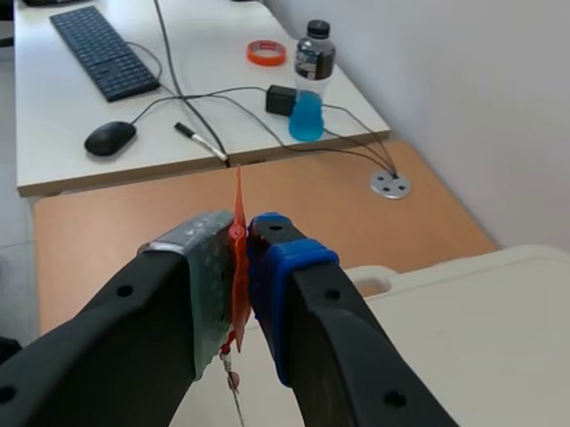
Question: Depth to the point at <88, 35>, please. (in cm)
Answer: About 122 centimeters.

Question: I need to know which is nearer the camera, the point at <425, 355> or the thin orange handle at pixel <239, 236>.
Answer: The thin orange handle at pixel <239, 236>.

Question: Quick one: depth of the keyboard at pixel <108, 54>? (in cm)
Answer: About 116 centimeters.

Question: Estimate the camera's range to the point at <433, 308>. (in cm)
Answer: About 49 centimeters.

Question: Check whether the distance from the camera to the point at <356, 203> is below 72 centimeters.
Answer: No.

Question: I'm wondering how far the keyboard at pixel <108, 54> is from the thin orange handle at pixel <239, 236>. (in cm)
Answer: About 116 centimeters.

